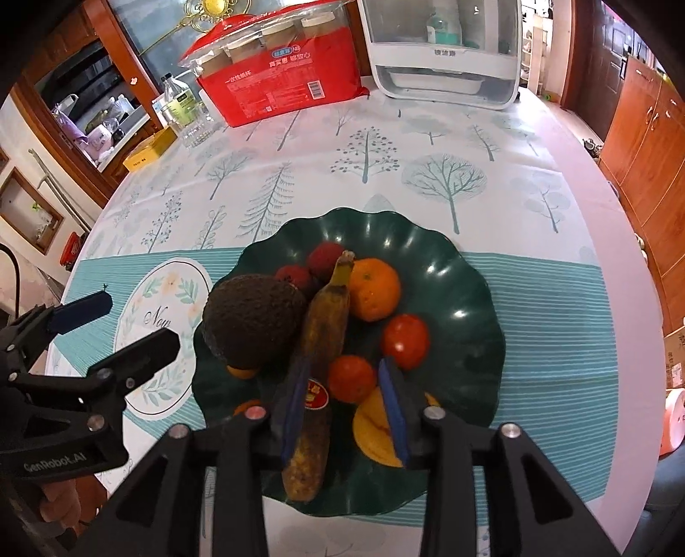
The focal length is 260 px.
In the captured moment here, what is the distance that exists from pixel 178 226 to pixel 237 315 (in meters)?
0.279

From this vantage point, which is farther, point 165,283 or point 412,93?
point 412,93

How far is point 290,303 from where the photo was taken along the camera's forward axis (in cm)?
15.6

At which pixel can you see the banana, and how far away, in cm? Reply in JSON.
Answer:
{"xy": [320, 343], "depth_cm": 15.6}

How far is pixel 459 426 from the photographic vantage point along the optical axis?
68 mm

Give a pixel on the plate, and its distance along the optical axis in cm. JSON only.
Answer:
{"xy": [471, 300], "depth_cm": 17.2}

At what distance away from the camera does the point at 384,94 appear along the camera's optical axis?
0.376 meters

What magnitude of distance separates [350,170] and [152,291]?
11.75 inches

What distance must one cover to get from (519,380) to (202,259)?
0.343 metres

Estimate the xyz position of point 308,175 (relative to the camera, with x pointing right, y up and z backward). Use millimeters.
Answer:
(-44, 149, -300)

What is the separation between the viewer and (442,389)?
0.521 ft

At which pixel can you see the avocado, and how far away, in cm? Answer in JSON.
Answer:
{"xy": [252, 317], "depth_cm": 14.5}

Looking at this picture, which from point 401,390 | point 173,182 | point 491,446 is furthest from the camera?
point 173,182

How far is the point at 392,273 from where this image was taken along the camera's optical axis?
180mm

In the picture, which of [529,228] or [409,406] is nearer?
[409,406]

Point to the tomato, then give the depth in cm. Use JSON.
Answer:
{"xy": [351, 376], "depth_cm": 14.7}

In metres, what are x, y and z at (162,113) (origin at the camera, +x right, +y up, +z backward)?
(-0.510, 0.511, -0.470)

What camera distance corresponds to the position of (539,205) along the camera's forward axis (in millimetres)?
217

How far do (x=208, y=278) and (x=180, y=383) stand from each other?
11.8 centimetres

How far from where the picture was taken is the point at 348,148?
1.014 feet

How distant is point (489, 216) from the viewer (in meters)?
0.224
